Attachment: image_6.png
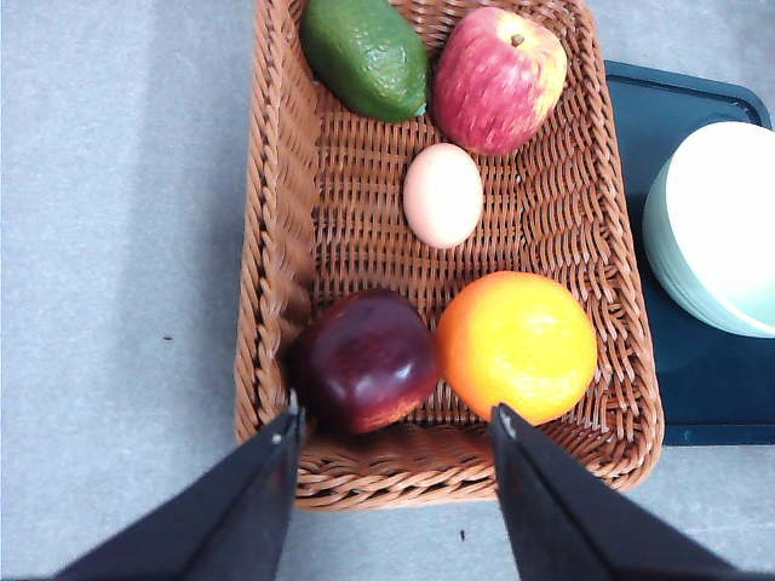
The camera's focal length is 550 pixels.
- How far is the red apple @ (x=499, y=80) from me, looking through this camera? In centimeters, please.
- 28.4 cm
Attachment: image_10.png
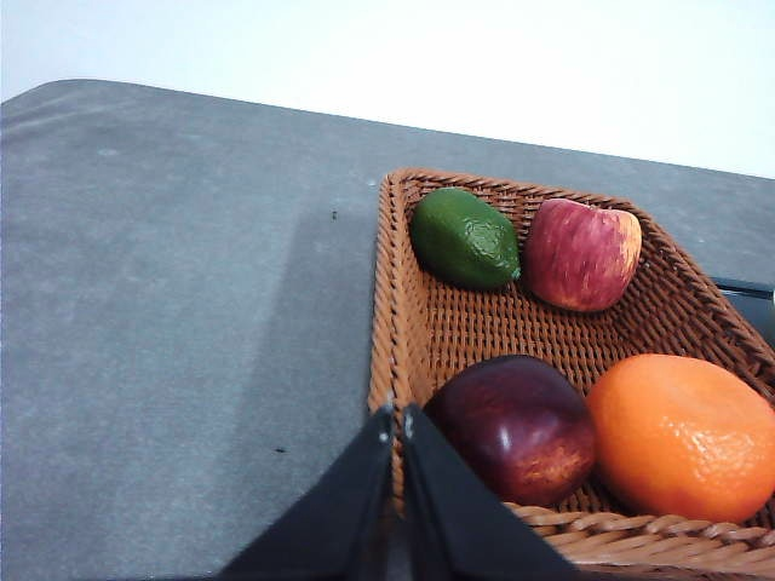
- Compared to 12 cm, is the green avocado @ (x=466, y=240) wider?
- No
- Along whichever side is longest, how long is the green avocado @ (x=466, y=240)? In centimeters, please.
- 8.3 cm
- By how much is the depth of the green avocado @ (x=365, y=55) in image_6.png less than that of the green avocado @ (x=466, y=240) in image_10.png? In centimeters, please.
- 5.8 cm
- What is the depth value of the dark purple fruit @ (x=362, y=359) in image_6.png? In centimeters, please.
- 22.9 cm
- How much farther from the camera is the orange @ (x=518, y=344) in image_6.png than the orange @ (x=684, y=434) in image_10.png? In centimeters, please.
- 4.0 cm
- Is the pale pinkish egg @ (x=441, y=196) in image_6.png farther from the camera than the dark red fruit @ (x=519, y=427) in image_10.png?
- Yes
